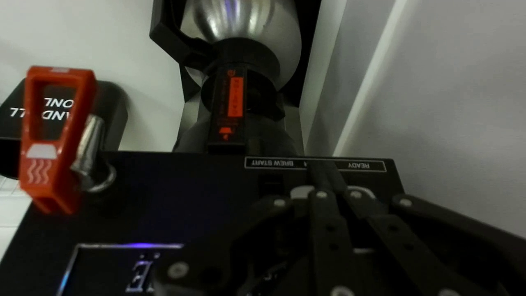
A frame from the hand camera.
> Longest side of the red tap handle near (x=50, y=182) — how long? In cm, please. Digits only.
6.6
